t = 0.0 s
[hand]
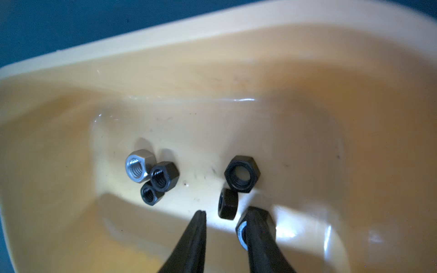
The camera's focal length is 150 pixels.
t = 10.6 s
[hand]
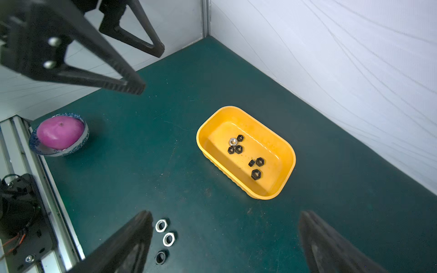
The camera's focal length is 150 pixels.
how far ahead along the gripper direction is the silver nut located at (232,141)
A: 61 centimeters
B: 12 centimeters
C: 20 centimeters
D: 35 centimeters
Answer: D
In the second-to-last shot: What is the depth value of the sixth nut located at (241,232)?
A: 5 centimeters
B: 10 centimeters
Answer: B
